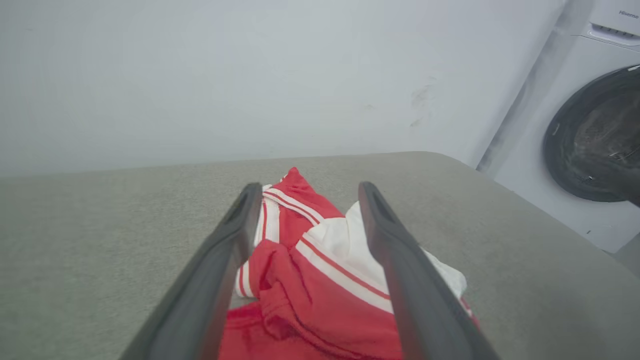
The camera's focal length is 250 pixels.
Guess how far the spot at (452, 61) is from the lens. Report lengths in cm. about 73.9 centimetres
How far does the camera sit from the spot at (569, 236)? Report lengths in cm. about 40.1 centimetres
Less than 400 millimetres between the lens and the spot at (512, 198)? nope
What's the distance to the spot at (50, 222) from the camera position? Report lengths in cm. about 24.5 centimetres
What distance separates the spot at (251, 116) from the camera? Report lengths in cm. about 56.5 centimetres
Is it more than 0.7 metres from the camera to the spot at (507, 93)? yep
